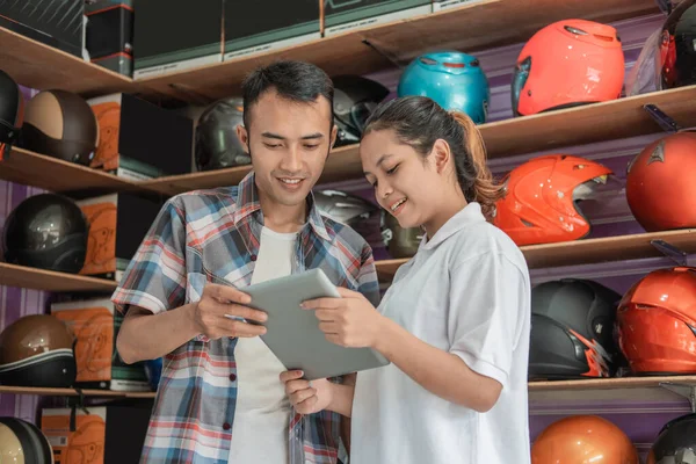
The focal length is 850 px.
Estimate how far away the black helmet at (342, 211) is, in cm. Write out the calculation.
Endpoints: (315, 191), (379, 229)
Actual size ≈ 33.4 cm
Size in pixels = √((379 - 315)² + (229 - 191)²) = 74 px
Depth = focal length · actual size / size in pixels = 850 · 33.4 / 74 = 383.6 cm
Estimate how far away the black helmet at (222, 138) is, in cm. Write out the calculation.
Endpoints: (221, 99), (221, 169)
Actual size ≈ 32.4 cm
Size in pixels = 169 - 99 = 70 px
Depth = focal length · actual size / size in pixels = 850 · 32.4 / 70 = 393.4 cm
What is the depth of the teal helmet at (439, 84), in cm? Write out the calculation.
Endpoints: (403, 71), (489, 100)
Actual size ≈ 37.6 cm
Size in pixels = √((489 - 403)² + (100 - 71)²) = 91 px
Depth = focal length · actual size / size in pixels = 850 · 37.6 / 91 = 351.2 cm
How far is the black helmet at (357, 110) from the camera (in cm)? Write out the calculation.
Endpoints: (352, 75), (352, 144)
Actual size ≈ 30.4 cm
Size in pixels = 144 - 75 = 69 px
Depth = focal length · actual size / size in pixels = 850 · 30.4 / 69 = 374.5 cm
